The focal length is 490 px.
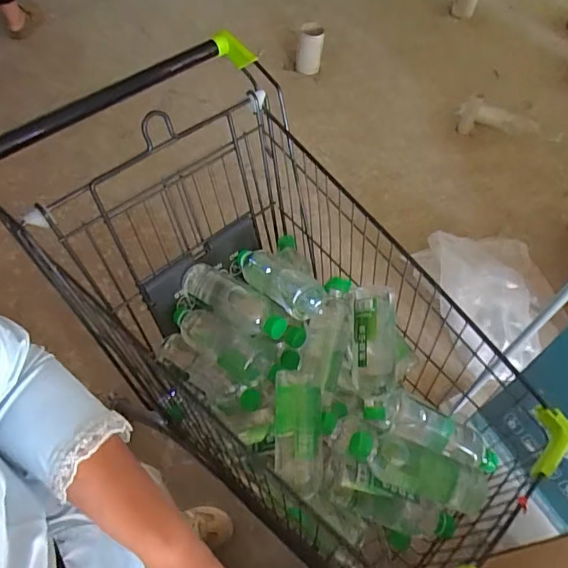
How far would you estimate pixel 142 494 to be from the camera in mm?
335

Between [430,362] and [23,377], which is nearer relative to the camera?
[23,377]

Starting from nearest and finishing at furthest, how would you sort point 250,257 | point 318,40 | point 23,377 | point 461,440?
1. point 23,377
2. point 461,440
3. point 250,257
4. point 318,40

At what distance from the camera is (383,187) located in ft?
5.890

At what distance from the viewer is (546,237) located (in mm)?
1839

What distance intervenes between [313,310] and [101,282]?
31.5 cm

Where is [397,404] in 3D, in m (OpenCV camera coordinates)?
(0.169, 0.180, 0.732)

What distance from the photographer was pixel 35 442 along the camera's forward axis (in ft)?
1.165

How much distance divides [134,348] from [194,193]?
10.39 inches

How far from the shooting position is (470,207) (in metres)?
1.836

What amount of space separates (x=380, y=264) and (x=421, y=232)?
1.045 m

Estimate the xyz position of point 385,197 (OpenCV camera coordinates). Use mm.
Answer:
(367, -314, 1776)

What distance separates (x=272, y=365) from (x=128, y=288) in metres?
0.253

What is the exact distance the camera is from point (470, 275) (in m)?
1.551

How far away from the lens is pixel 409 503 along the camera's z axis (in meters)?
0.692

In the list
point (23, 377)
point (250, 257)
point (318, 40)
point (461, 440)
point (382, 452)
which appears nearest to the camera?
point (23, 377)

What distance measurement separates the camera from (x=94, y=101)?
69.2 centimetres

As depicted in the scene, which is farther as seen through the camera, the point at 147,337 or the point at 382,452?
the point at 147,337

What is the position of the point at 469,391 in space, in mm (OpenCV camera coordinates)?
(276, 160, 729)

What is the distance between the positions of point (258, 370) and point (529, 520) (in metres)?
0.784

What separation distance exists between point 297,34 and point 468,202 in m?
1.105

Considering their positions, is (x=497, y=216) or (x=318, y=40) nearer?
(x=497, y=216)

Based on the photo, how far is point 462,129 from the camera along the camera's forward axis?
2.007 metres
